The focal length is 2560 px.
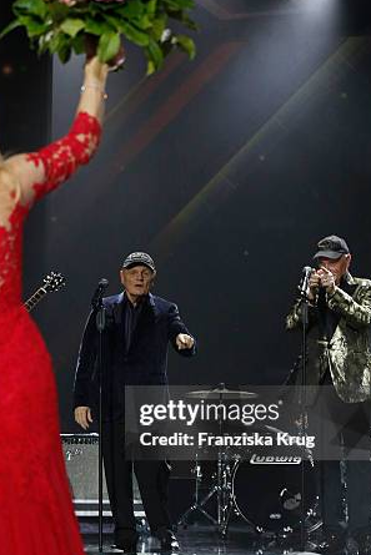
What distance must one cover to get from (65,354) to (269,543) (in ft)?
16.6

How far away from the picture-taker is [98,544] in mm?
15770

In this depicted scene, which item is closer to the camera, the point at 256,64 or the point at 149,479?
the point at 149,479

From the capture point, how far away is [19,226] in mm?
5985

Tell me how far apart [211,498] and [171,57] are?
4.18 metres

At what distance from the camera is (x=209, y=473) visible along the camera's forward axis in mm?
17538

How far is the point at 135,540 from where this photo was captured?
14771 millimetres

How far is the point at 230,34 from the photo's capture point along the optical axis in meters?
20.7

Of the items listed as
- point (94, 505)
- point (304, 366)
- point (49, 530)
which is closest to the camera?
point (49, 530)

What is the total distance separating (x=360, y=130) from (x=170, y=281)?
196 centimetres

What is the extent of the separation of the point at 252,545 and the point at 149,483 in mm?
939

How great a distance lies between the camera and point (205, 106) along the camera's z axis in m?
20.8

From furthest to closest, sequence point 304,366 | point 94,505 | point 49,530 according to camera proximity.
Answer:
point 94,505 > point 304,366 > point 49,530

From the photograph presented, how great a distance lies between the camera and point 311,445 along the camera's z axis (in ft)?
48.6

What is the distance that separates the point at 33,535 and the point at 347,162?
14535mm

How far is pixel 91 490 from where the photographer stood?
61.9 ft

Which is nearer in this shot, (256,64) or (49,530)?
(49,530)

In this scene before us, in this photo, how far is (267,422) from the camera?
1540 centimetres

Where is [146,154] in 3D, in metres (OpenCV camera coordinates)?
(-0.32, -1.01, 20.87)

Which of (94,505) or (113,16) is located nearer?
(113,16)

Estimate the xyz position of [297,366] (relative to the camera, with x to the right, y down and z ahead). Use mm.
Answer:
(658, 519, 14950)

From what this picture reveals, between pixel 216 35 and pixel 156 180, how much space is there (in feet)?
4.17

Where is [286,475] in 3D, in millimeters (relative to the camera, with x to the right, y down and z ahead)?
(687, 1349, 17351)
